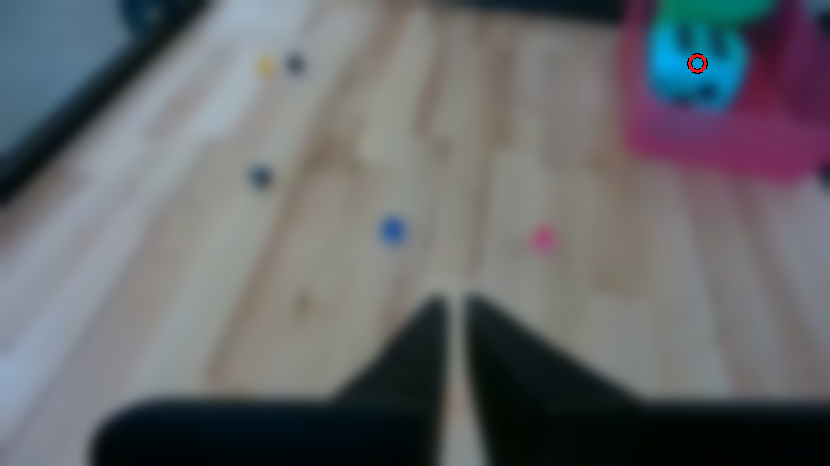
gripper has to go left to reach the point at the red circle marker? No
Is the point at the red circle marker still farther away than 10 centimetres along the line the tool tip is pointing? Yes
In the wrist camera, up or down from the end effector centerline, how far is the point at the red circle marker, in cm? In the gripper's frame, the point at the red circle marker sits relative to its pointing line, up or down, at 7.5 centimetres up.
